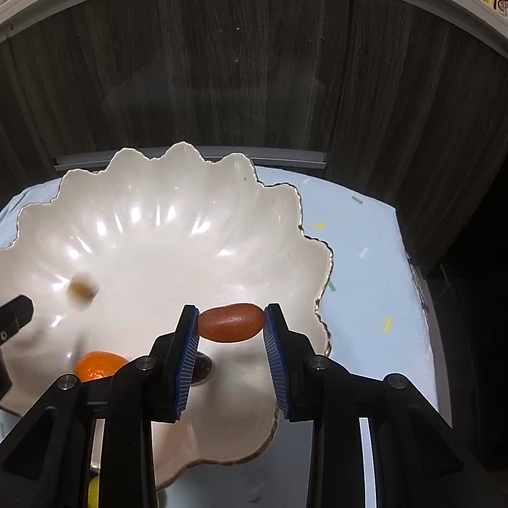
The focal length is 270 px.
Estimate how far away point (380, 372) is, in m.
0.170
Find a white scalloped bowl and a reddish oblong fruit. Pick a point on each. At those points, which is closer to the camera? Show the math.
White scalloped bowl: at (174, 230), depth ≈ 26.2 cm
Reddish oblong fruit: at (235, 322), depth ≈ 10.9 cm
Depths: 10.9 < 26.2
Closer: reddish oblong fruit
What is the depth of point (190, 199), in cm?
25.8
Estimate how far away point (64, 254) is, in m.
0.235
